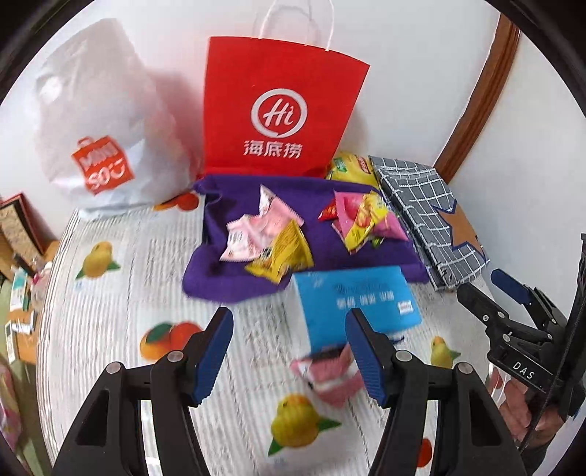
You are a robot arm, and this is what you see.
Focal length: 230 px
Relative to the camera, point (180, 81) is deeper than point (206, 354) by 0.193 m.
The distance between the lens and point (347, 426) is 0.194 m.
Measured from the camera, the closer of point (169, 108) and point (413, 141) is point (169, 108).
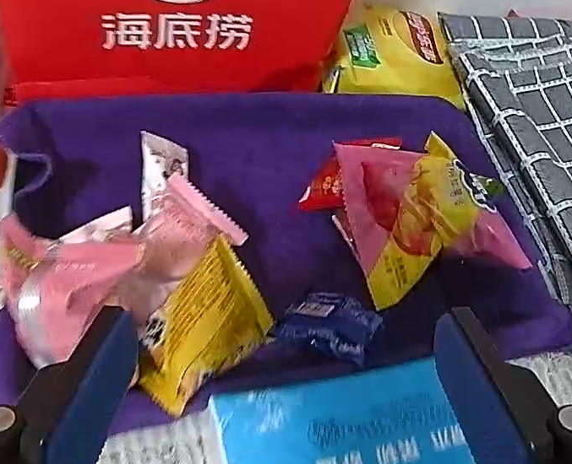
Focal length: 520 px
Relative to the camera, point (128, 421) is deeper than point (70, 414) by 0.159 m.
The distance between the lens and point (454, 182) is 0.274 m.
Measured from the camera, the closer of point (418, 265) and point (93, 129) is point (418, 265).
